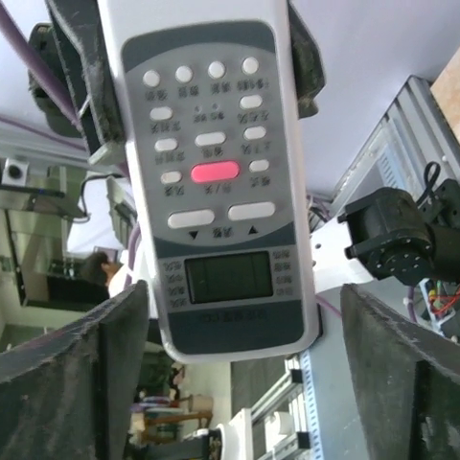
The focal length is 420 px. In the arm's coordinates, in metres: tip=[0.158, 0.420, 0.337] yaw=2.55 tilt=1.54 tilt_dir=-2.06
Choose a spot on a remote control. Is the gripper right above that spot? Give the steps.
Remote control: at (200, 57)
Going straight down, the gripper lands: right of the picture
Offset right in the picture ≈ 0.058 m, after correcting for the viewing angle (in raw pixels, the point is left of the landing spot)
Offset up in the picture ≈ 0.041 m
Picture right, in the arm's axes = (cos(yaw), sin(yaw)) = (cos(2.55), sin(2.55)) = (-0.830, 0.558)
Picture up, in the arm's axes = (-sin(yaw), cos(yaw)) = (-0.558, -0.830)
Move = offset right × picture right + offset up × picture up = 0.058 × (-0.830, 0.558) + 0.041 × (-0.558, -0.830) = (-0.071, -0.002) m
Target = tip + move = (0.158, 0.420) + (-0.071, -0.002) = (0.087, 0.418) m
Distance to move = √((-0.071)² + (-0.002)²) = 0.071 m
Lined up (within 0.02 m)? 0.071 ≥ 0.02, so no
